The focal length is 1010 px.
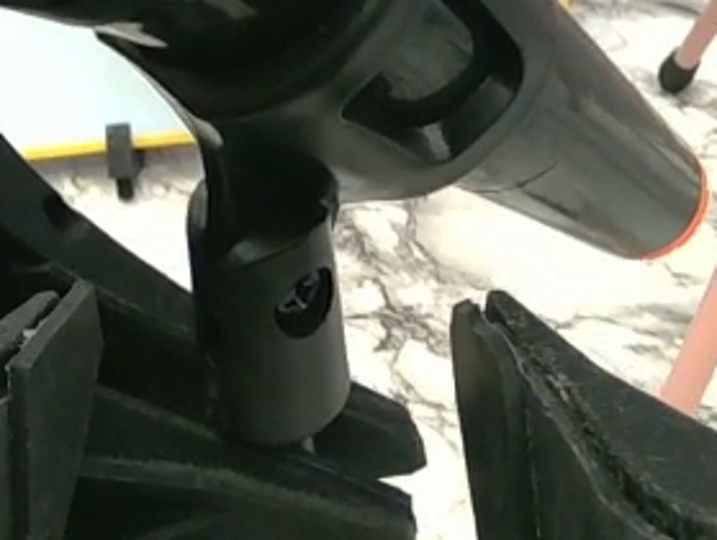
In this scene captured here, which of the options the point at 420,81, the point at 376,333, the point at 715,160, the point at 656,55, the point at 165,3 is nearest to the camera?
the point at 165,3

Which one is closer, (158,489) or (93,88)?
(158,489)

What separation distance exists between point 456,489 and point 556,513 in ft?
1.031

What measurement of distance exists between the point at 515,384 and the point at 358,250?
39.9 cm

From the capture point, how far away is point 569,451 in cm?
9.0

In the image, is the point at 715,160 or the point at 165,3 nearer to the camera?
the point at 165,3

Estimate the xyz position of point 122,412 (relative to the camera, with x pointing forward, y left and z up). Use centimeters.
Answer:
(15.7, 3.7, -2.2)

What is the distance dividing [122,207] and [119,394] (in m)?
0.400

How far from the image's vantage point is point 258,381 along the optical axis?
0.154 meters

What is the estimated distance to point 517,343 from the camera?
120mm

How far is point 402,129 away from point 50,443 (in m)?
0.058

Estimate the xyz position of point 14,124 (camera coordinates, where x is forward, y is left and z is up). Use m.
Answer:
(0.548, 0.191, 0.081)

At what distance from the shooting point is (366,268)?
49.7 centimetres

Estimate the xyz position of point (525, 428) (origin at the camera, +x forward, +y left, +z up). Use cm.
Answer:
(10.5, -1.7, -1.6)

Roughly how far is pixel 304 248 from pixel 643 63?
52.0 cm

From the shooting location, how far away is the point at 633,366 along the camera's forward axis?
43.8cm

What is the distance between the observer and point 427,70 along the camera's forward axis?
12.0cm

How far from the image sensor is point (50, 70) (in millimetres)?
544

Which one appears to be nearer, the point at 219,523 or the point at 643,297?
the point at 219,523

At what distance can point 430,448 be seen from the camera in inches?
16.37

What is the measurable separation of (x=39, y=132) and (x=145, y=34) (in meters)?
0.477

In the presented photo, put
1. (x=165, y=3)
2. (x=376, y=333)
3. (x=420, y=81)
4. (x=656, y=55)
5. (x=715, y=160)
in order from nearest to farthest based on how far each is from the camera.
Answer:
(x=165, y=3)
(x=420, y=81)
(x=376, y=333)
(x=715, y=160)
(x=656, y=55)

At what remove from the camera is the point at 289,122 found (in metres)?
0.111
